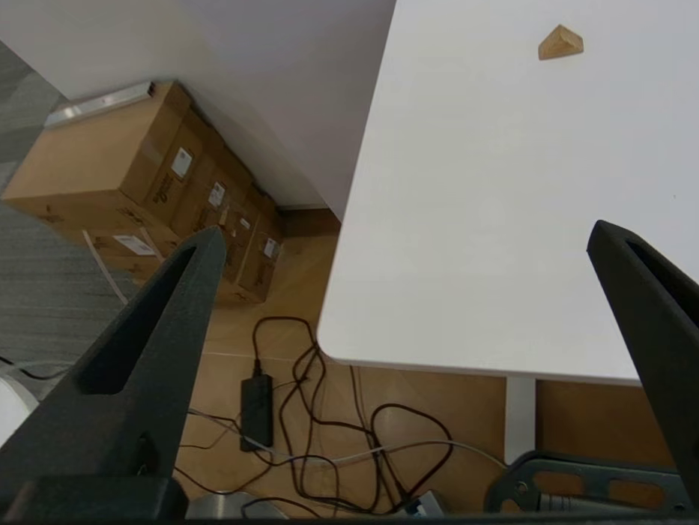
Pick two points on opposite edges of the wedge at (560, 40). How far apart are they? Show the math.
Real size ≈ 4.6 cm
Endpoints: (539, 45), (581, 36)
Apparent size = √((581 − 539)² + (45 − 36)²) = 43 px
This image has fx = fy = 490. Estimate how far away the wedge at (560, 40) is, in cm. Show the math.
Depth = focal length × real size ÷ apparent size = 490 × 4.6 ÷ 43 = 52.4 cm
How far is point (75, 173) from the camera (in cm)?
104.5
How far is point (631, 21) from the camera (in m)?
0.534
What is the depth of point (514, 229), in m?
0.459
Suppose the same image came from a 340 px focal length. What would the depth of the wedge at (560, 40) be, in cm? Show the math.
Depth = focal length × real size ÷ apparent size = 340 × 4.6 ÷ 43 = 36.4 cm
